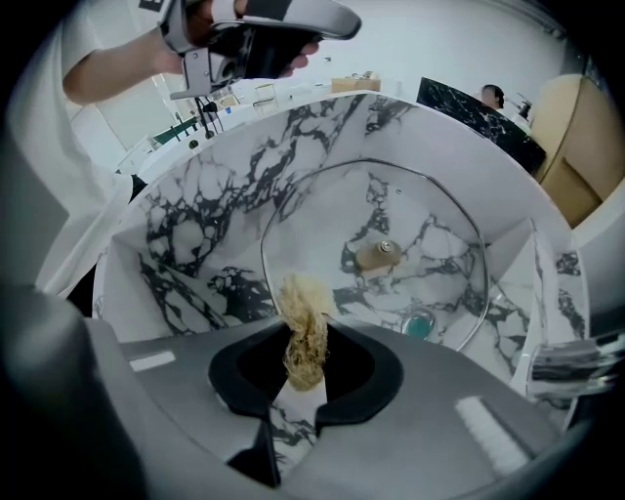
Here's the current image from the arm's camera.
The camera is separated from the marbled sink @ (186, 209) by 125 millimetres.
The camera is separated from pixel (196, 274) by 187 millimetres.
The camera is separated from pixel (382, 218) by 248 millimetres.
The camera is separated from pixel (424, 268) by 201 millimetres.
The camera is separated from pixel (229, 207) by 165 millimetres.
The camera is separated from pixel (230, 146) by 119 millimetres.
